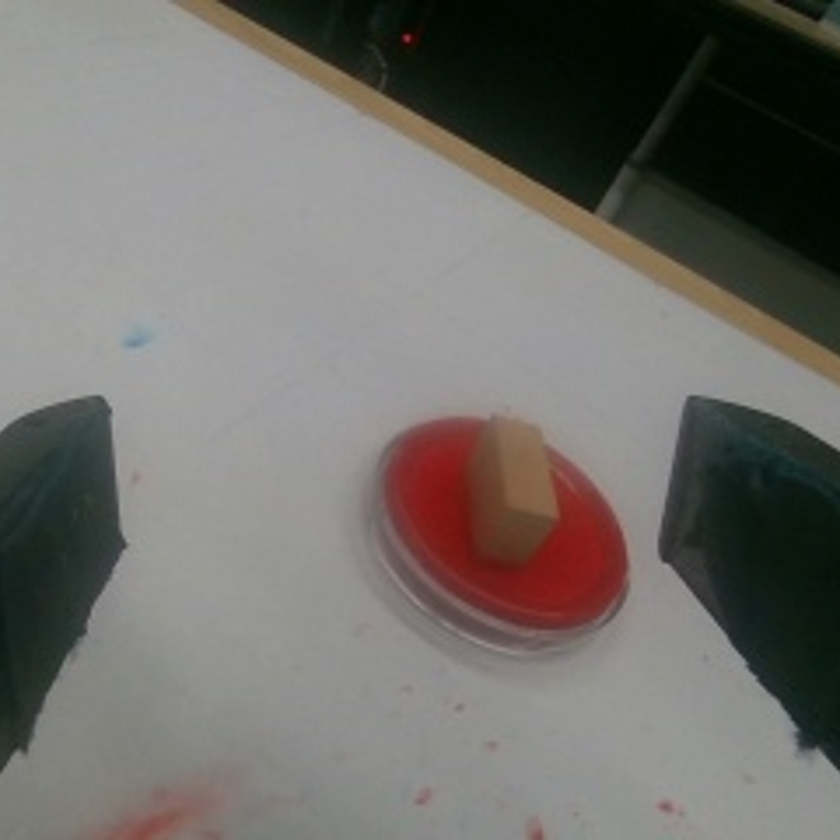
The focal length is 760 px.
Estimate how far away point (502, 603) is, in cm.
19.6
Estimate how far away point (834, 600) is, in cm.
7.2
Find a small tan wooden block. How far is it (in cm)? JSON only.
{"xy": [509, 484], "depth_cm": 19.6}
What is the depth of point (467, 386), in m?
0.29
